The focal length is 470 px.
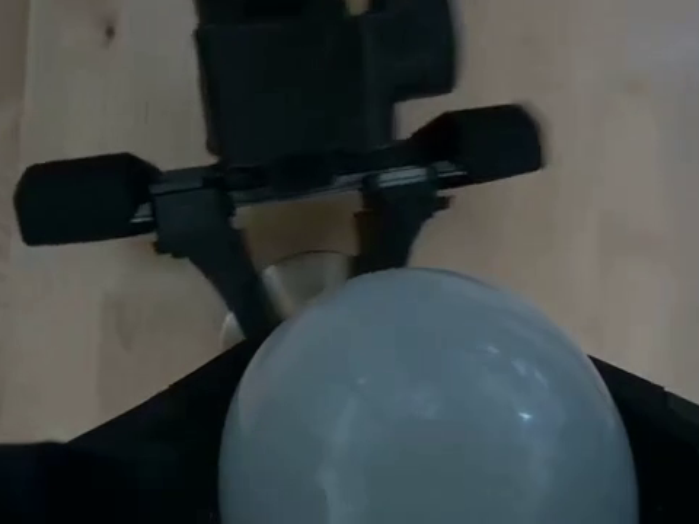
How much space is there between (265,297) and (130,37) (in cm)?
16.0

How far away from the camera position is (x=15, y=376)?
0.721 ft

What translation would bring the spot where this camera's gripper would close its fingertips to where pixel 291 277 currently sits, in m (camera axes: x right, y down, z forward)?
(-0.036, -0.012, 0.103)

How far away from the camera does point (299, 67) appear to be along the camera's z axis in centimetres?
10.9

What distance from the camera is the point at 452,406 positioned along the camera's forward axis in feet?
0.216

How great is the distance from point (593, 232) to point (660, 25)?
5.41 inches

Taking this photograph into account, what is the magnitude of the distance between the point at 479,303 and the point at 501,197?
202 millimetres

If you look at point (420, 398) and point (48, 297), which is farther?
point (48, 297)

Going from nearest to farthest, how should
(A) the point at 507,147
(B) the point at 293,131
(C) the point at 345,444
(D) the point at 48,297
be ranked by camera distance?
1. (C) the point at 345,444
2. (B) the point at 293,131
3. (A) the point at 507,147
4. (D) the point at 48,297

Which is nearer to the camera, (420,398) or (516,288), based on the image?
(420,398)

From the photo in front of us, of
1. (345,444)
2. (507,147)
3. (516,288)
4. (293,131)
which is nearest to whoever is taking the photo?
(345,444)

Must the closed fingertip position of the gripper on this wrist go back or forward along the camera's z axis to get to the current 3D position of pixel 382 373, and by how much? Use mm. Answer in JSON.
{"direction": "back", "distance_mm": 42}

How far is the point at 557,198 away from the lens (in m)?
0.266

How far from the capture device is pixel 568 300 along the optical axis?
0.859 feet

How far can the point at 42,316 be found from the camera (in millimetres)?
224

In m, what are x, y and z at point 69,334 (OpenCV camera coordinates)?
(-0.134, 0.035, 0.225)

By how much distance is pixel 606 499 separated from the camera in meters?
0.064

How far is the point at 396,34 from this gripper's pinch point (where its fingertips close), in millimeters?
75

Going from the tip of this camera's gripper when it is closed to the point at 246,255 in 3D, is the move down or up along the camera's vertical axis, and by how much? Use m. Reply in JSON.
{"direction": "up", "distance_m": 0.022}

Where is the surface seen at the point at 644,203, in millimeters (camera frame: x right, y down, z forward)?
(172, -34, 273)

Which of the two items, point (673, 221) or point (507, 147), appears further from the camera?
point (673, 221)

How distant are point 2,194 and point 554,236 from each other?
285mm

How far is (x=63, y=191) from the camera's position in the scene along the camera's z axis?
0.494 ft

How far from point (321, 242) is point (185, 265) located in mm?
69

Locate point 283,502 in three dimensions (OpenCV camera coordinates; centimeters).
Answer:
(-0.9, 3.4, 6.5)

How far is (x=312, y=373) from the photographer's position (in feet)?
0.227

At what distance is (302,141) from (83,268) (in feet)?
0.546
